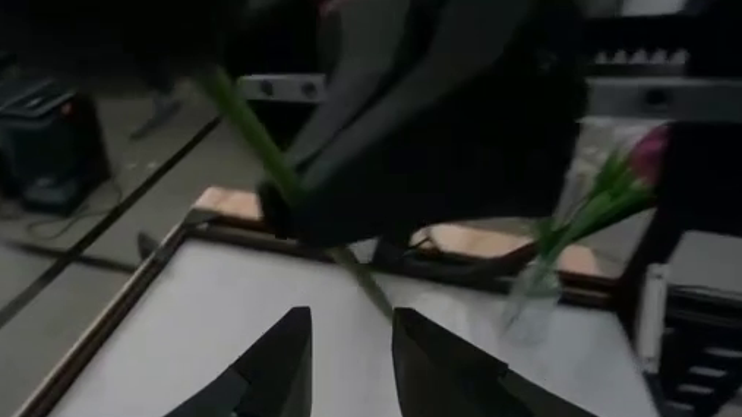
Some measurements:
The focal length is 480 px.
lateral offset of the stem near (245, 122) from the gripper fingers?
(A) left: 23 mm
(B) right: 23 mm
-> A
